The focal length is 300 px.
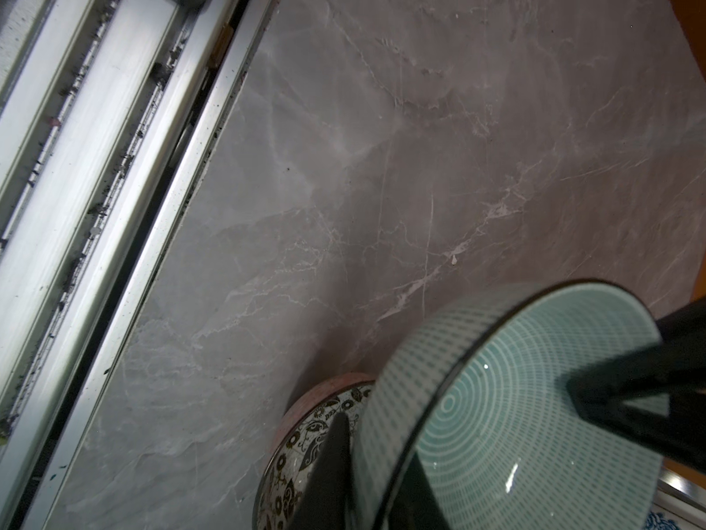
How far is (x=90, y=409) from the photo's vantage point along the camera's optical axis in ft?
0.567

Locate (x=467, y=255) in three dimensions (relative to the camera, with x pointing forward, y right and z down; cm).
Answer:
(26.4, 10.5, -0.9)

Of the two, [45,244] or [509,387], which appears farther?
[45,244]

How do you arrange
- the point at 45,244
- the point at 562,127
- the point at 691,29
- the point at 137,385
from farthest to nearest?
the point at 691,29
the point at 562,127
the point at 137,385
the point at 45,244

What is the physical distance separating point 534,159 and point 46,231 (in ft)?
1.202

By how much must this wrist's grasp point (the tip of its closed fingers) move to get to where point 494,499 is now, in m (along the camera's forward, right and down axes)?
(0.020, 0.050, 0.038)

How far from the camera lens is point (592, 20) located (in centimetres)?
29.3

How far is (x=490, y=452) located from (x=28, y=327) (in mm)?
226

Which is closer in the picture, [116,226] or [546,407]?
[546,407]

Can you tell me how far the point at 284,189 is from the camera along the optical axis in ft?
0.641

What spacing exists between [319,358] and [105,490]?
0.446 ft

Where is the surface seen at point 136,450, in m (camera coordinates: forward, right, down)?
(0.184, -0.126, 0.101)

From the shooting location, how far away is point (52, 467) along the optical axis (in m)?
0.171

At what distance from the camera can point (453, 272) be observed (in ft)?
0.854

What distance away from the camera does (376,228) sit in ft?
0.738

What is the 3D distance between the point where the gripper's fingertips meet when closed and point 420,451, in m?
0.032

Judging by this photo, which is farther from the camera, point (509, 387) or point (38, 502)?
point (38, 502)

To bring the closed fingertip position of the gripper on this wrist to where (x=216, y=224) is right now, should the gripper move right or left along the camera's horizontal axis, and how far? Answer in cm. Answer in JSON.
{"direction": "left", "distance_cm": 8.7}

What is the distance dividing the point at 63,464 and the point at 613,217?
540 millimetres

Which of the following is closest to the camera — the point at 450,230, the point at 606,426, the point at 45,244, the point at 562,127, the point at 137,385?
the point at 606,426

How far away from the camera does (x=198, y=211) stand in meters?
0.179

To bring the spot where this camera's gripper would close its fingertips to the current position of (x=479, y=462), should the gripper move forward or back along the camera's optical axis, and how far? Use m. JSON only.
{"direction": "forward", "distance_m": 0.024}

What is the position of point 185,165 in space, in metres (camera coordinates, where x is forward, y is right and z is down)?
(0.176, -0.096, -0.053)

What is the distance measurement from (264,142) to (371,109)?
0.263 feet

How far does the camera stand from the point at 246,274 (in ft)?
0.633

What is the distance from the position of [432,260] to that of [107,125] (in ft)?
0.734

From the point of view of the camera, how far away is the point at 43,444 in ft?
0.554
